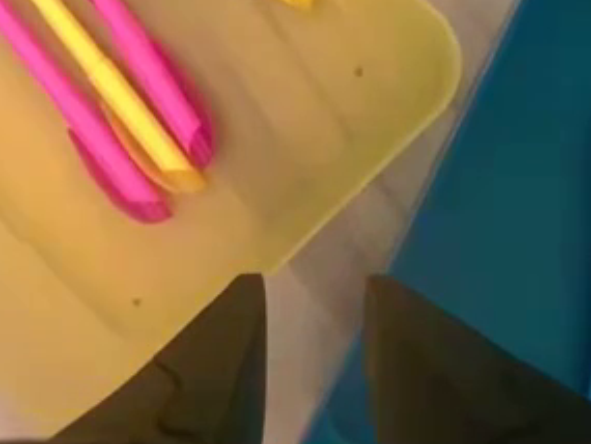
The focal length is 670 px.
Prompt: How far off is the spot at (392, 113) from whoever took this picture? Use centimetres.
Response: 25.7cm

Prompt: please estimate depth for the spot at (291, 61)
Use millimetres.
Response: 258mm

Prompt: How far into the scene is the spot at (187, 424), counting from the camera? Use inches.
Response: 2.4in

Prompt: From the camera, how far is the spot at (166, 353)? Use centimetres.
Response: 7.4cm

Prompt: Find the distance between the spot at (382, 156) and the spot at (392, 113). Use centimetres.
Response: 1.7cm

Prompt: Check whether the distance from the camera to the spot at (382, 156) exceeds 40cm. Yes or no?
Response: No

